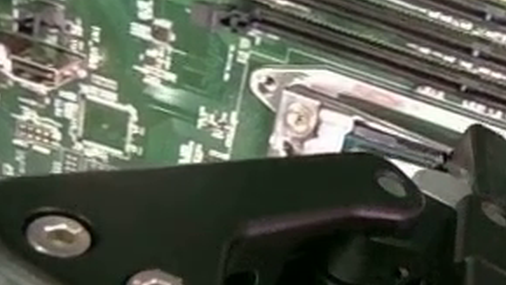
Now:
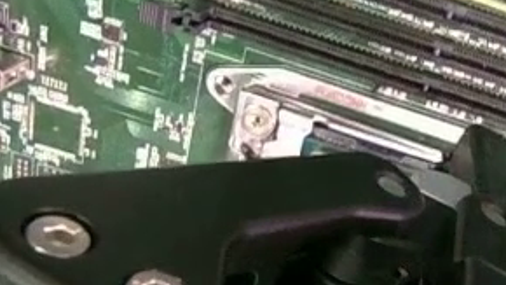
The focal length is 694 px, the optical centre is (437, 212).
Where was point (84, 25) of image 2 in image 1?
[134, 26]
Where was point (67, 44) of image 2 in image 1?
[117, 44]
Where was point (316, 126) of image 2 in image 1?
[356, 125]
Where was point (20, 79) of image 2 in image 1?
[72, 78]
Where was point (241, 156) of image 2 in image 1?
[282, 153]
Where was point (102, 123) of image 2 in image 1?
[148, 121]
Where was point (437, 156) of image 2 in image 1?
hidden
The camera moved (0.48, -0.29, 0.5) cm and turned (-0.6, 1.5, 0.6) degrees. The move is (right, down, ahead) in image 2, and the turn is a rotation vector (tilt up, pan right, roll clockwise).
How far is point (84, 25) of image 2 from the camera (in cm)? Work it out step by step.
In image 1: (134, 26)
Lens distortion: small
Corrected for the turn = (134, 26) rotated by (0.6, -1.5, -0.6) degrees = (109, 19)
Shift in x = 109 - 84 = 25 px
Pixels from centre = 109 - 437 = -328 px
Depth = (focal length * move right - pixels from centre * move ahead) / shift = (694 * 0.48 - (-328) * 0.5) / 25 = (333.12 - (-164)) / 25 = 497.12 / 25 = 19.9 cm
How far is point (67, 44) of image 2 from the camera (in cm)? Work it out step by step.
In image 1: (117, 44)
Lens distortion: small
Corrected for the turn = (117, 44) rotated by (0.6, -1.5, -0.6) degrees = (92, 38)
Shift in x = 92 - 67 = 25 px
Pixels from centre = 92 - 437 = -345 px
Depth = (focal length * move right - pixels from centre * move ahead) / shift = (694 * 0.48 - (-345) * 0.5) / 25 = (333.12 - (-172.5)) / 25 = 505.62 / 25 = 20.2 cm
